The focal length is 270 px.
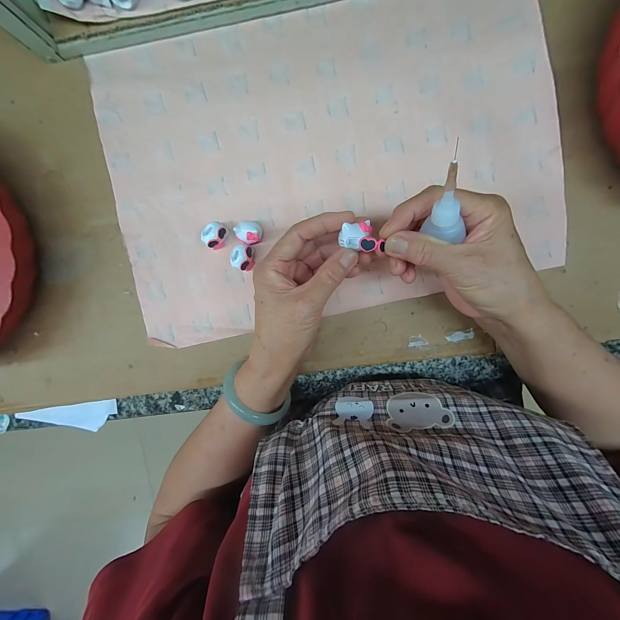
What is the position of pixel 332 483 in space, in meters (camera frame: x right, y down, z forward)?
(0.014, 0.109, 0.170)

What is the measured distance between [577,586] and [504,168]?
30.9 cm

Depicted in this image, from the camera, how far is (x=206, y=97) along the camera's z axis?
267mm

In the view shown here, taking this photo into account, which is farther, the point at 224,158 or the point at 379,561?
the point at 224,158

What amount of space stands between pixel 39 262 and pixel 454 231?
0.39 meters

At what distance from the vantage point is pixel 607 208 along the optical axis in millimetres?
268

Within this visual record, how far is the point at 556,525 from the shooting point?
0.14 metres

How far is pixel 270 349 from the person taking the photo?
20.8 cm

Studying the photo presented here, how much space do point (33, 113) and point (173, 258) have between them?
0.652ft

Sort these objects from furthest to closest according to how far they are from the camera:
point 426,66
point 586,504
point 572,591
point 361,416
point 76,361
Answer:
point 76,361 → point 426,66 → point 361,416 → point 586,504 → point 572,591

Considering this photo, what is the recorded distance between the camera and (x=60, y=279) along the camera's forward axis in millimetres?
289

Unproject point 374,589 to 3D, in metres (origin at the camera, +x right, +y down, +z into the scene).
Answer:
(0.033, 0.145, 0.141)

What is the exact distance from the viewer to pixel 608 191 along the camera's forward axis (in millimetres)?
266

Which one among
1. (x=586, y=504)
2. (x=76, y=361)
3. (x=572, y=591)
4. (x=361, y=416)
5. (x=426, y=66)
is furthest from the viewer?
(x=76, y=361)

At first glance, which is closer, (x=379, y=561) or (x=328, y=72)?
(x=379, y=561)

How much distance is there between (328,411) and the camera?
234mm

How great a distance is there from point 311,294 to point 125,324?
22.3 centimetres

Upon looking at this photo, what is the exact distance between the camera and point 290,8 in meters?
0.25

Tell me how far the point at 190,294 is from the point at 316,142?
20.0 centimetres

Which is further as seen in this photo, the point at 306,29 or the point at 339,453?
the point at 306,29

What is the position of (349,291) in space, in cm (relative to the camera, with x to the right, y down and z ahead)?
(4.1, -1.9, 28.3)

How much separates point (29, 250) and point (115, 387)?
0.522ft

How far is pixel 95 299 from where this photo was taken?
294mm
